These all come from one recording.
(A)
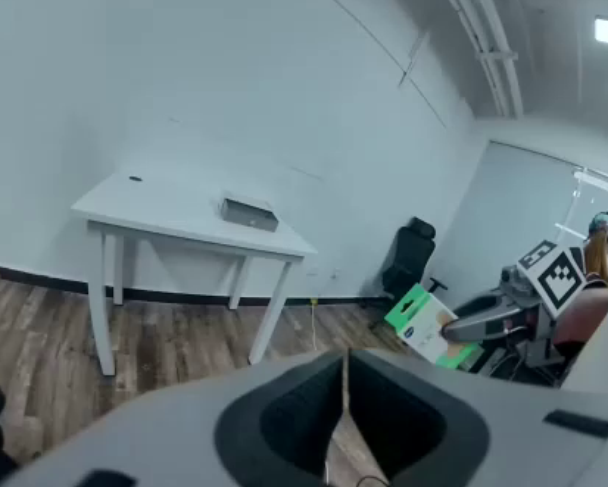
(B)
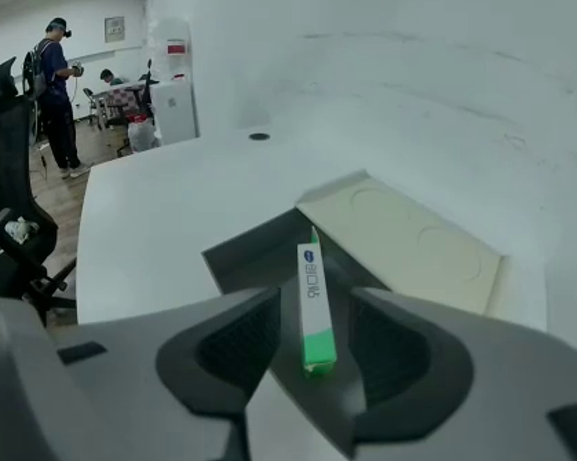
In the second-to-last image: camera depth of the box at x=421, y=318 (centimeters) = 25
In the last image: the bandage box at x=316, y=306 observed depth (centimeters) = 15
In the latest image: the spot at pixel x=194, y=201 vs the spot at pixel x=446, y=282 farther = spot at pixel x=194, y=201
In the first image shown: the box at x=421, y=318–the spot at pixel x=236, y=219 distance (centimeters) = 78
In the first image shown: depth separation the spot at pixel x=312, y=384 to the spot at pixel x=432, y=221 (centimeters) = 230
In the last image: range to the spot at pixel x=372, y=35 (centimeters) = 29
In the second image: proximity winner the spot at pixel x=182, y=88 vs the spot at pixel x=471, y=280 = spot at pixel x=471, y=280
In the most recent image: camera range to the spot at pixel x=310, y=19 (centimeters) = 37
